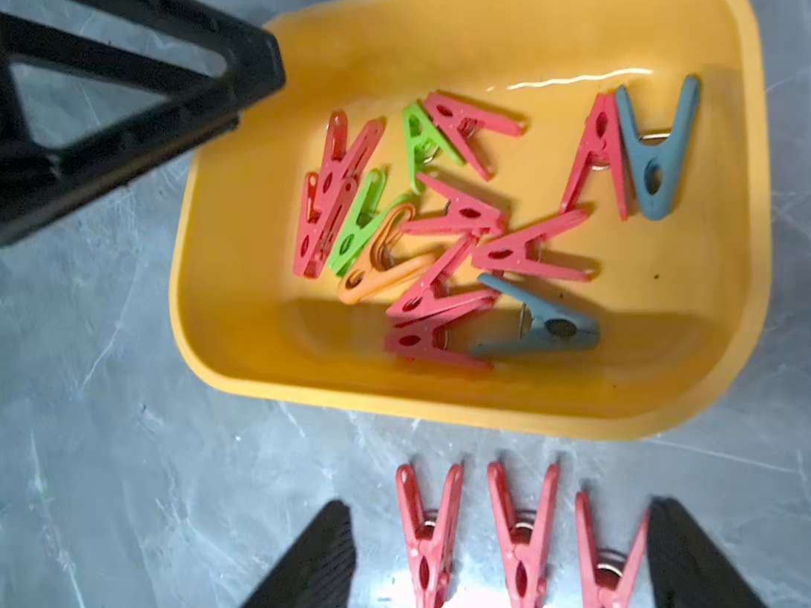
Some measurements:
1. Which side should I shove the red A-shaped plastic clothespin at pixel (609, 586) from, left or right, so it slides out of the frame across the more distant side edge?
Right.
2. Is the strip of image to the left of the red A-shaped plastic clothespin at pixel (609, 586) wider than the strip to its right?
Yes.
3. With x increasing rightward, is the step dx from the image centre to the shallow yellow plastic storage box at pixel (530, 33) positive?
Yes.
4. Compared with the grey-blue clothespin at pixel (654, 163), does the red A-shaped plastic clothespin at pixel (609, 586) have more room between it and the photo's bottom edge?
No.
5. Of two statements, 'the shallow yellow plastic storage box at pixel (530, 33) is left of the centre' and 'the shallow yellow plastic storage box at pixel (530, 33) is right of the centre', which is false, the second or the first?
The first.
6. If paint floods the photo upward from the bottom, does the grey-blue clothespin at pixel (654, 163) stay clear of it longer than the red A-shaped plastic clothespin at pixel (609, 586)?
Yes.
